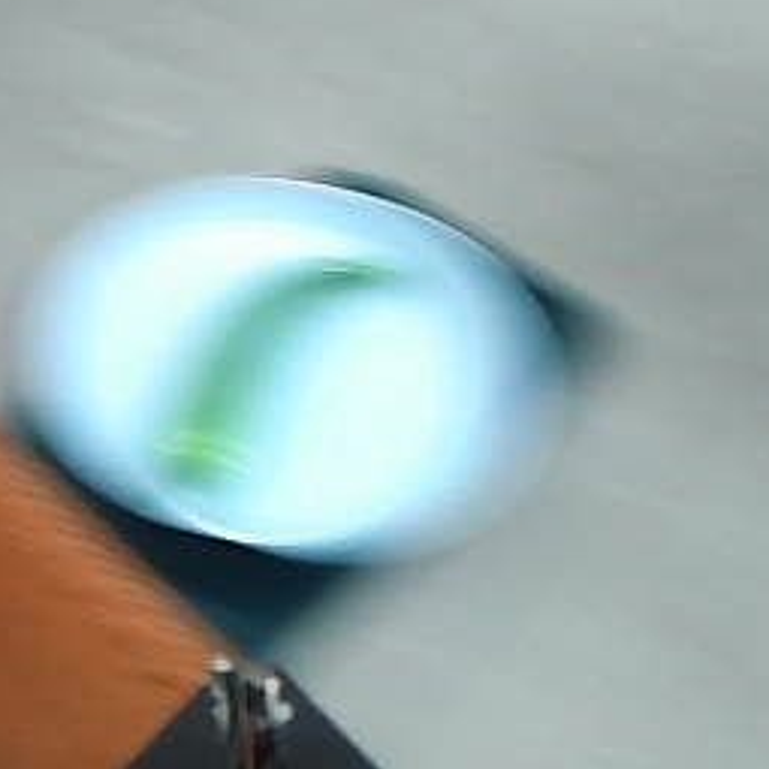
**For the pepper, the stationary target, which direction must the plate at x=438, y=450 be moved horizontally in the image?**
Left.

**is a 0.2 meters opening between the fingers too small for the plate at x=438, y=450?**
Yes.

